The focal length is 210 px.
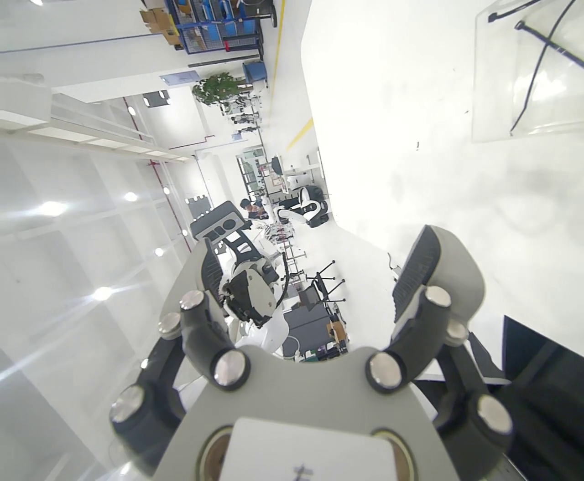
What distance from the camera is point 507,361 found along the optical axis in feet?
1.863

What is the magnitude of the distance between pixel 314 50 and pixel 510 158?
0.551 m

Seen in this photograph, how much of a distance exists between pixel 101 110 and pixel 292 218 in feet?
18.647

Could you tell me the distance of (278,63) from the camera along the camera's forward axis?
339.7 centimetres

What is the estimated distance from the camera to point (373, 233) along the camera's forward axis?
0.495 metres

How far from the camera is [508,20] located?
0.164 m

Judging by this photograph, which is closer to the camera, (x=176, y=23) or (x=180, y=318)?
(x=180, y=318)

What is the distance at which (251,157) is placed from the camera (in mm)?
6337

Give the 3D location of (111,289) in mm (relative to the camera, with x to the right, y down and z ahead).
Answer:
(-4268, 1383, 4386)

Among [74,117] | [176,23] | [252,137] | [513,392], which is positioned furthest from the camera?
[252,137]

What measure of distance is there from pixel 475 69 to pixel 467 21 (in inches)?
1.73

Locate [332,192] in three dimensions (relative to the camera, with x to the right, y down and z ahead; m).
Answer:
(0.081, -0.114, 0.722)

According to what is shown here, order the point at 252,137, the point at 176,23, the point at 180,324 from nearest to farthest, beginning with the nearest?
the point at 180,324
the point at 176,23
the point at 252,137

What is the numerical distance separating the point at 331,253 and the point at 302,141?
206.6cm

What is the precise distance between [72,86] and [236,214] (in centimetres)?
571.5

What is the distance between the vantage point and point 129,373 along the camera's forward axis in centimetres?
429.3

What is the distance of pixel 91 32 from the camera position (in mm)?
3416

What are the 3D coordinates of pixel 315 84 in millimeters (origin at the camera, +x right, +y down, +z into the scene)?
(16, -409, 589)

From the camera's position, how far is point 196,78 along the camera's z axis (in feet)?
14.307

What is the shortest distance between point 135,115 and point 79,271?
437.9cm

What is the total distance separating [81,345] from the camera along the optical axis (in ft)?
11.924

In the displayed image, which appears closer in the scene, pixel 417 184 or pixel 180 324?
pixel 180 324
